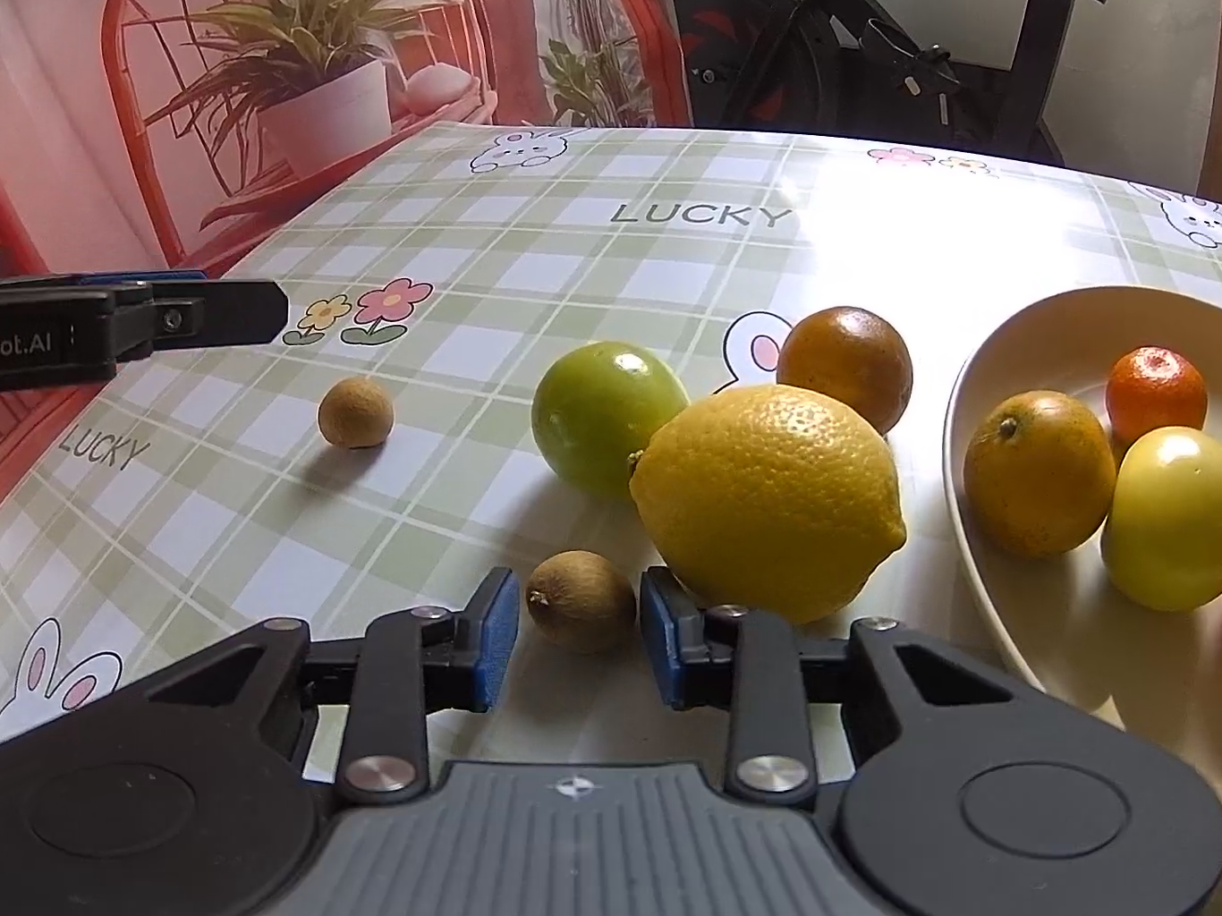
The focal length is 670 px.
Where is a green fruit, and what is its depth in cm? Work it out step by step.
Location: (606, 417)
Opposite edges: (560, 478), (642, 348)
Apparent size = √((642 − 560)² + (478 − 348)²) = 154 px
Physical size ≈ 4.3 cm
Distance = focal length × physical size ÷ apparent size = 670 × 4.3 ÷ 154 = 18.7 cm
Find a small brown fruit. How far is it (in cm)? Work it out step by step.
Location: (581, 601)
Opposite edges: (548, 638), (617, 569)
Apparent size = √((617 − 548)² + (638 − 569)²) = 98 px
Physical size ≈ 2.4 cm
Distance = focal length × physical size ÷ apparent size = 670 × 2.4 ÷ 98 = 16.4 cm
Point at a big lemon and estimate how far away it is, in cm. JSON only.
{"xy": [768, 499], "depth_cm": 12.9}
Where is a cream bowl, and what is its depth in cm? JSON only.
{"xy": [1018, 327], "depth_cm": 18.1}
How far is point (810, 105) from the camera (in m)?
1.006
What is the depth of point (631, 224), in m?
0.328
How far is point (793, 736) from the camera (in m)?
0.061
